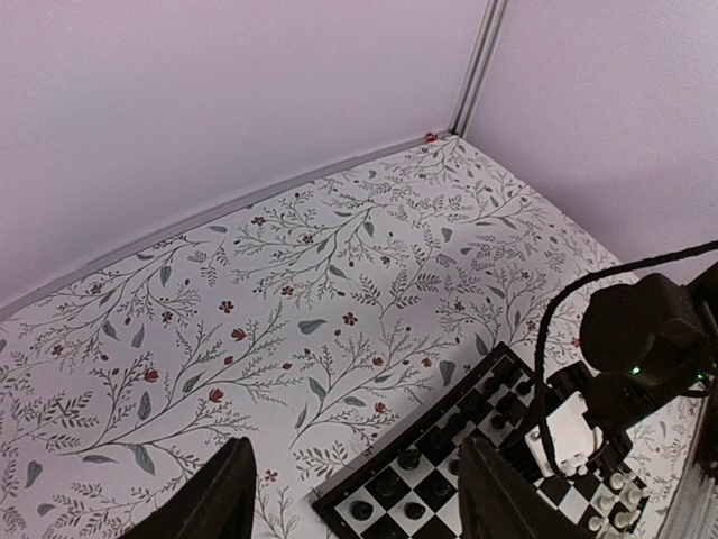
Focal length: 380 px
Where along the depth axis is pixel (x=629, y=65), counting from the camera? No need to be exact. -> 48 centimeters
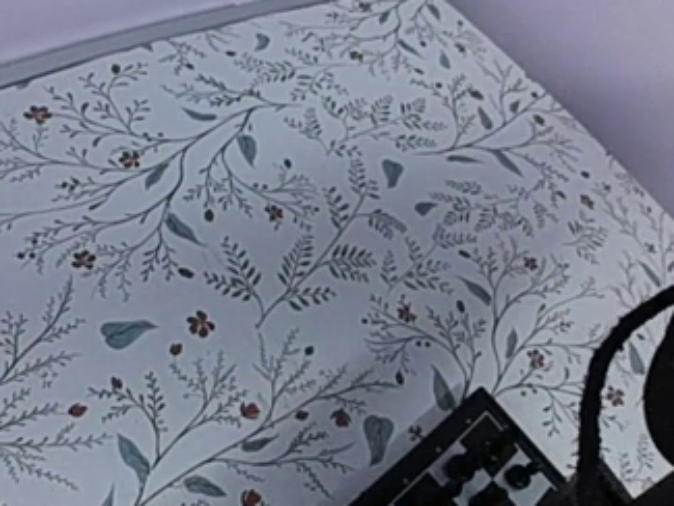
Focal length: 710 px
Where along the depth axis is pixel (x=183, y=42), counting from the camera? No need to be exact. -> 56 centimeters
